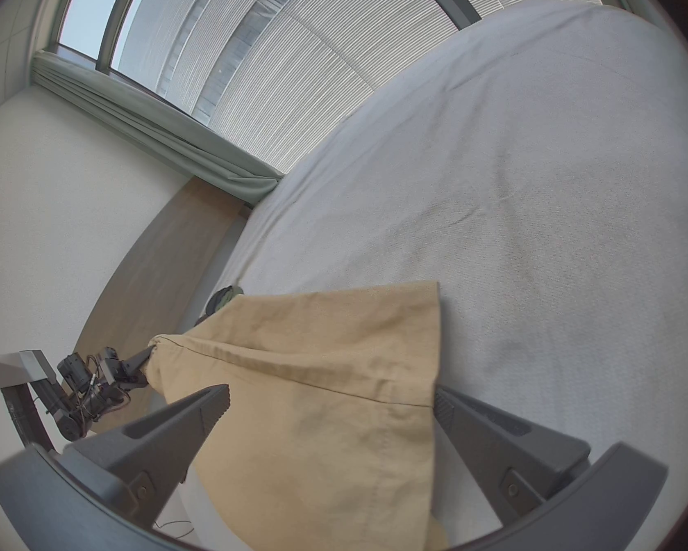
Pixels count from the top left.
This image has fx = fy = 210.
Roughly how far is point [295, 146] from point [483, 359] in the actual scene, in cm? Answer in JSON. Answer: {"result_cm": 136.4}
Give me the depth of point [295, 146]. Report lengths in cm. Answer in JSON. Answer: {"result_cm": 113.4}
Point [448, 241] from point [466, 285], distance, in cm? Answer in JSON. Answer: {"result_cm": 4.3}
